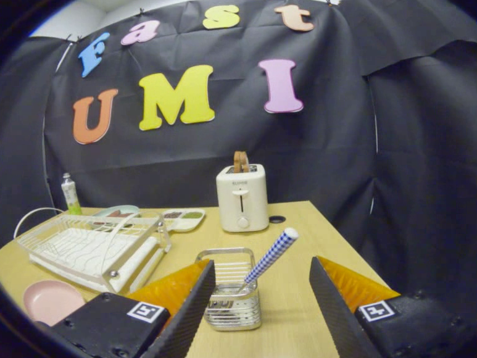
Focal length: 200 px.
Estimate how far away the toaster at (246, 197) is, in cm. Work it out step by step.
True size ≈ 12.2 cm
Opposite edges: (218, 200), (266, 196)
Size in pixels = √((266 - 218)² + (200 - 196)²) = 48 px
Distance from the camera = focal length · true size / size in pixels = 200 · 12.2 / 48 = 50.8 cm
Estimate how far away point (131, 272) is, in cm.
26.1
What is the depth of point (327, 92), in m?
0.797
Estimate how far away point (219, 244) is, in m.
0.429
